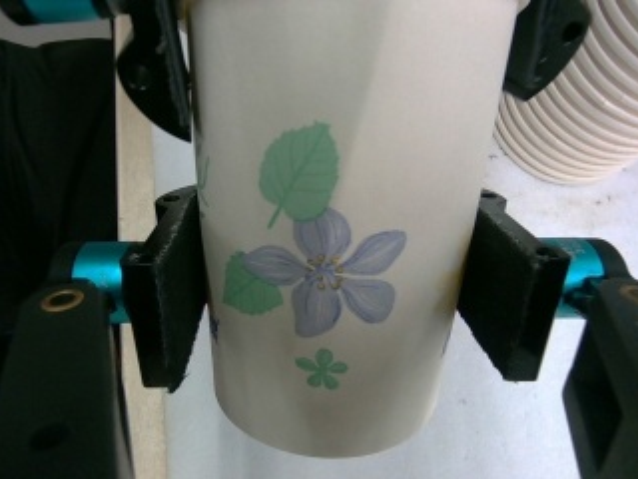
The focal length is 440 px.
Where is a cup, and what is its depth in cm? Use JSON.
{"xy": [337, 200], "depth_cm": 5.8}
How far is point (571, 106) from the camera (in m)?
0.165
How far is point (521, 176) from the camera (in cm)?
19.9
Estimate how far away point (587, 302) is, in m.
0.068
